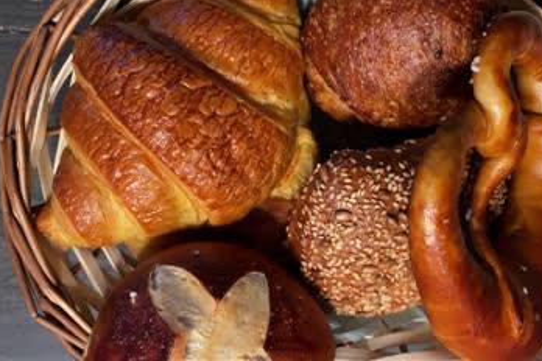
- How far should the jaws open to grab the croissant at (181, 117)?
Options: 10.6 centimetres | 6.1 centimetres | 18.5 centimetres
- 10.6 centimetres
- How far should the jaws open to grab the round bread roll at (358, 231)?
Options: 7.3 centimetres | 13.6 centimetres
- 7.3 centimetres
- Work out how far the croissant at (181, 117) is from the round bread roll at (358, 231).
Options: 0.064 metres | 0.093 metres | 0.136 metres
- 0.093 metres
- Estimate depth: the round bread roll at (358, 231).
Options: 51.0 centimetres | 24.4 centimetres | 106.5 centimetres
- 51.0 centimetres
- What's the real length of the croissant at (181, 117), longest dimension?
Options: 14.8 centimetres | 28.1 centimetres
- 14.8 centimetres
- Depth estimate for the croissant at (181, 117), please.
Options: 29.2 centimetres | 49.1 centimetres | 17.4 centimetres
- 49.1 centimetres
